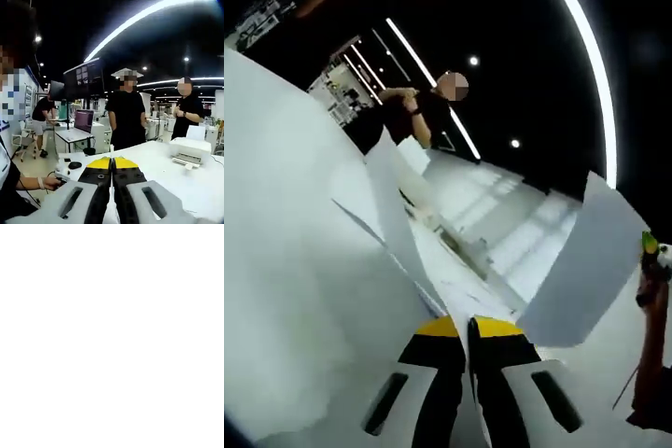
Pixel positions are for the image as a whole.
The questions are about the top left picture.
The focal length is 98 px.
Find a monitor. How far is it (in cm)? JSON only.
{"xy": [82, 122], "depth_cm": 99.4}
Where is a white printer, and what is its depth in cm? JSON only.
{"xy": [191, 148], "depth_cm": 56.8}
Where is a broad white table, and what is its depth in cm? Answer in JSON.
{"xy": [158, 168], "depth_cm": 57.1}
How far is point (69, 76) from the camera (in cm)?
98.2
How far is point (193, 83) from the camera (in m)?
3.292
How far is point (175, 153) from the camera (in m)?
0.705
